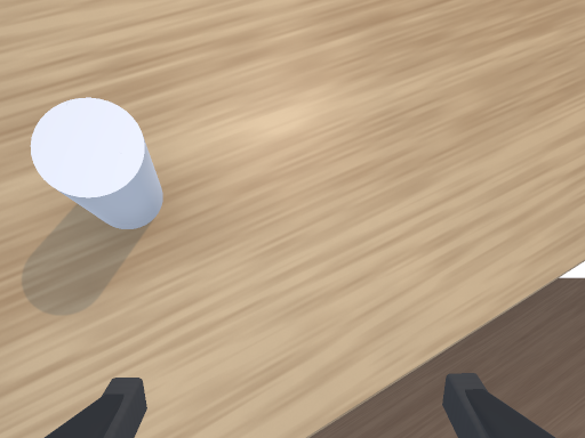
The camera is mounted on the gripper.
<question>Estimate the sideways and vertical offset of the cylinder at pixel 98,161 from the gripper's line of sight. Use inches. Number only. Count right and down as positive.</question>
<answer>[-2.6, -2.7]</answer>
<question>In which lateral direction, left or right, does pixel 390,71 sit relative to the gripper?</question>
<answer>right</answer>
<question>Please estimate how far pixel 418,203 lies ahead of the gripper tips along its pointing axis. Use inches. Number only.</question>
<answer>5.7</answer>
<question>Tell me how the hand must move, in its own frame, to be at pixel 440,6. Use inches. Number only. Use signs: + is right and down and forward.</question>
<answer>[+4.2, -5.8, +8.5]</answer>
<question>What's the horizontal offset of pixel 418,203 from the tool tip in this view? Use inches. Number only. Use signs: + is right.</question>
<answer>+3.2</answer>
